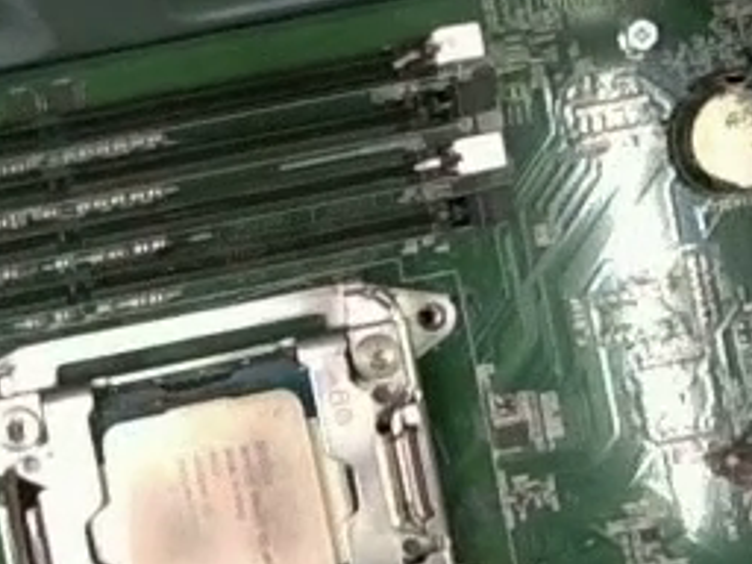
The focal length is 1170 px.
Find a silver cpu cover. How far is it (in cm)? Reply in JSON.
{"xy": [236, 500], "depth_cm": 21.9}
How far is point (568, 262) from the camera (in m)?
0.231
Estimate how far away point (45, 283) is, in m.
0.225
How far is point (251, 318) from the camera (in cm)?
22.5
